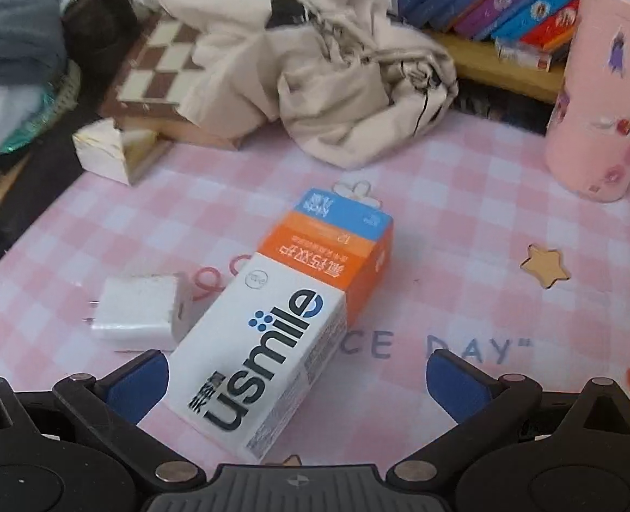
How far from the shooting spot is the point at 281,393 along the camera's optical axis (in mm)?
164

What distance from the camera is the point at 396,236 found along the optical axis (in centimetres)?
26.3

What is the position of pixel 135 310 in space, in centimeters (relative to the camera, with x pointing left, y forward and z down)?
(9.8, 20.8, 3.0)

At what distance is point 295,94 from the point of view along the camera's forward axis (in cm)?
29.6

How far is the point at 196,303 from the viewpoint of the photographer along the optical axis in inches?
9.49

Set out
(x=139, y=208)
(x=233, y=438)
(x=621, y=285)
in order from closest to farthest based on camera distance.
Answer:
(x=233, y=438) < (x=621, y=285) < (x=139, y=208)

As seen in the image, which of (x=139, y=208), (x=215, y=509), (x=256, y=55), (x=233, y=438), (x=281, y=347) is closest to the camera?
(x=215, y=509)

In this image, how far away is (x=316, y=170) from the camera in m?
0.311

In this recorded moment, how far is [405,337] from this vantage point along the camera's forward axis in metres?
0.217

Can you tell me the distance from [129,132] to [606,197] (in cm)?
41.2

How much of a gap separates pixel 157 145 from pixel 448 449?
13.85 inches

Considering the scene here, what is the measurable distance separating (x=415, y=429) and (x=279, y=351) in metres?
0.079

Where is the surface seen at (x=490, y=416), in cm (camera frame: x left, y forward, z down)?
(-3.5, 7.1, 3.1)

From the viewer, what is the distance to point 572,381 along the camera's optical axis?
0.617 ft

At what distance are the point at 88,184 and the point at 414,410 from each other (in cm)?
32.7

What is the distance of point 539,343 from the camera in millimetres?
206

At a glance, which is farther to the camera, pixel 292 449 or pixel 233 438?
pixel 292 449

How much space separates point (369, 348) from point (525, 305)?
3.92 inches

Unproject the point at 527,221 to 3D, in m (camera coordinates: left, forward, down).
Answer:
(-0.152, 0.263, -0.025)

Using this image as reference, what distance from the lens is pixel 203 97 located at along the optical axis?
0.856ft

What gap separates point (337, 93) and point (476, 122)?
14.0cm

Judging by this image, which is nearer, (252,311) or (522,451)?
(522,451)

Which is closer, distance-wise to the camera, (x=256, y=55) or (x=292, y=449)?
(x=292, y=449)
